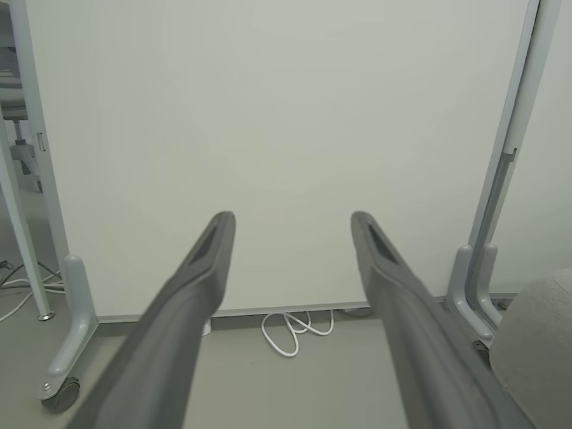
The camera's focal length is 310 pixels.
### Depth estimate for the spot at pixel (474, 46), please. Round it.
61 cm

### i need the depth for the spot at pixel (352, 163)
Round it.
69 cm

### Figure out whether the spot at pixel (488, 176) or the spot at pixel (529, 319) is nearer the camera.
The spot at pixel (529, 319)

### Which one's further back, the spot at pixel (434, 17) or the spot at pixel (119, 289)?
The spot at pixel (119, 289)

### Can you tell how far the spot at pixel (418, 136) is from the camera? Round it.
67 cm

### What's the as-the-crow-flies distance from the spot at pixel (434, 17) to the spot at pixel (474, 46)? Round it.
11 cm

